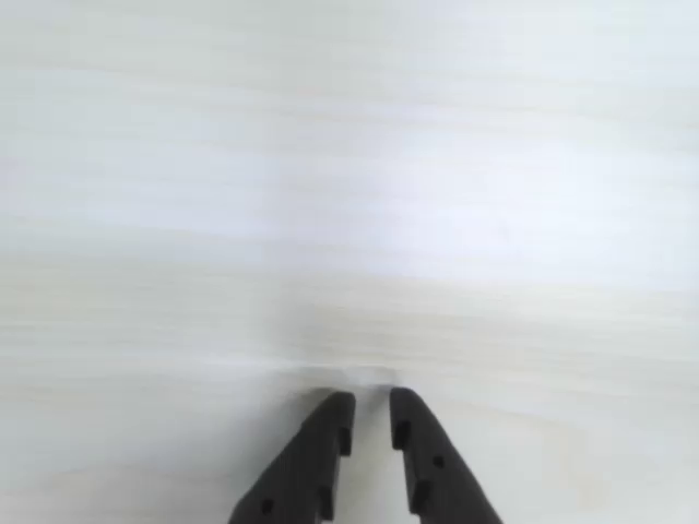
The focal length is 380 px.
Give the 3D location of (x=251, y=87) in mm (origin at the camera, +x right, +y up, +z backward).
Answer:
(-22, 65, -123)

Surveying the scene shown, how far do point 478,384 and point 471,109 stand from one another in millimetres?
91

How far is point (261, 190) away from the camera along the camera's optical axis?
4.91 inches

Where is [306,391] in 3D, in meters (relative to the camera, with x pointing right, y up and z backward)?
(-0.004, -0.035, -0.127)

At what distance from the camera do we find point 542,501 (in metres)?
0.129

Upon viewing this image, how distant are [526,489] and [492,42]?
150 mm

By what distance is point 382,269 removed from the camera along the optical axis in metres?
0.126

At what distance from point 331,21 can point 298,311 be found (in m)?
0.095

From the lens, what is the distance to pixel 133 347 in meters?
0.125

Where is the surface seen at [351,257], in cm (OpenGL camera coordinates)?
(1.1, 1.0, -12.6)

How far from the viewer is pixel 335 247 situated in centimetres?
12.5

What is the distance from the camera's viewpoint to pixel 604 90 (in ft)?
0.411

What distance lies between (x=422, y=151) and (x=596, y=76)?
64 millimetres

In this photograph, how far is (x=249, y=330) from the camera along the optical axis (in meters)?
0.125

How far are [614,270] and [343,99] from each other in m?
0.107

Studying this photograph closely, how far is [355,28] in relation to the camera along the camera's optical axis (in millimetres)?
124

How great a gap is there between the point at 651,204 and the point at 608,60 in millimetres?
50

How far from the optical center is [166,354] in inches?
4.91
